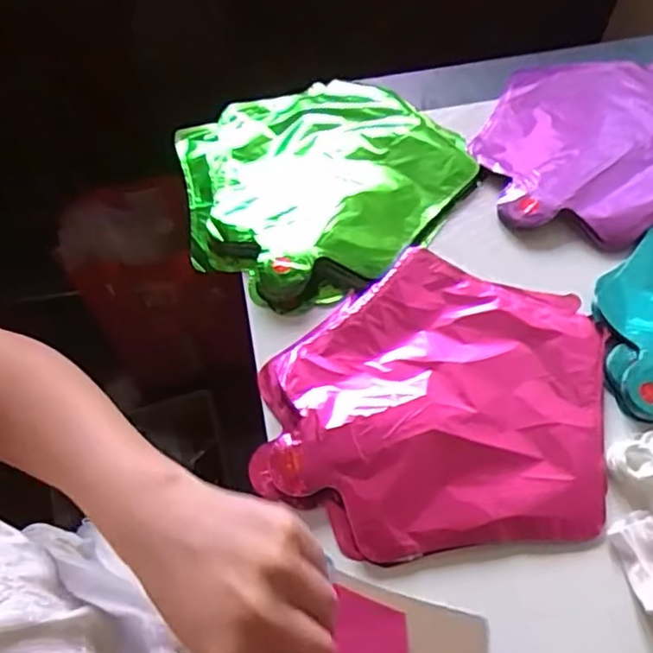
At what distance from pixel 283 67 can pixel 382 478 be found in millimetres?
765

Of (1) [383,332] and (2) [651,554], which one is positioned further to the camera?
(1) [383,332]

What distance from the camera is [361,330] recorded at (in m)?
0.500

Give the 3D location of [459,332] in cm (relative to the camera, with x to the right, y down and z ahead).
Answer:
(10.4, 0.4, 49.8)

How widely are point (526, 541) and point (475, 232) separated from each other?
26.3cm

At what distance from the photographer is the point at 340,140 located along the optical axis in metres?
0.610

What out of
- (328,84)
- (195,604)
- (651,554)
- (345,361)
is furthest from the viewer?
(328,84)

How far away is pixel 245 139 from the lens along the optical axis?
63.9 cm

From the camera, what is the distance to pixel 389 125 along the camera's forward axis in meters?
0.620

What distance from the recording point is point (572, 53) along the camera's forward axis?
2.326ft

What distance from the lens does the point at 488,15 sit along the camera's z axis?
3.183ft

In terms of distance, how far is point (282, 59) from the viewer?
3.213 ft

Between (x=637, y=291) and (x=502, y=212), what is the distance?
0.128 metres

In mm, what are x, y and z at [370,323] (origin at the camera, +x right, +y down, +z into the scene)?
(34, -2, 502)

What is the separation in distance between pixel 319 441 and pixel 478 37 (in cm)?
81.6

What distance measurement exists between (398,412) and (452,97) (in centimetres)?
39.4

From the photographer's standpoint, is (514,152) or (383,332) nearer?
(383,332)

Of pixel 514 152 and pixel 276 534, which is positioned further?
pixel 514 152

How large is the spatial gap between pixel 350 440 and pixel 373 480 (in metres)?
0.032

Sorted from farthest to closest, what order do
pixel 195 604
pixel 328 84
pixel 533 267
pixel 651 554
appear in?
pixel 328 84 > pixel 533 267 > pixel 651 554 > pixel 195 604

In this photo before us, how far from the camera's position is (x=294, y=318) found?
0.524 m

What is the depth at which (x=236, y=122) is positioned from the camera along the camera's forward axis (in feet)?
2.078

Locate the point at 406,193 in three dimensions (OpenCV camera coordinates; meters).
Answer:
(0.072, -0.120, 0.573)
